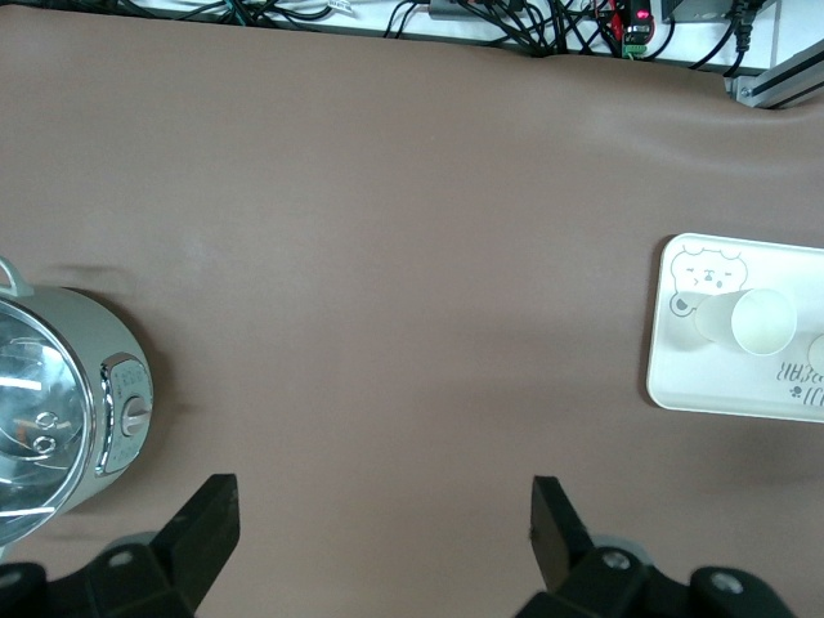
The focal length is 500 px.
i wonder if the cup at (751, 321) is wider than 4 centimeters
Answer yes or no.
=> yes
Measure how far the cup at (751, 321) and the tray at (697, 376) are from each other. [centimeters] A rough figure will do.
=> 11 centimeters
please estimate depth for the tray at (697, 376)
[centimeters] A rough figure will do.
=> 63 centimeters
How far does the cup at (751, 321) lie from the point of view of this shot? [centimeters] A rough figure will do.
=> 55 centimeters
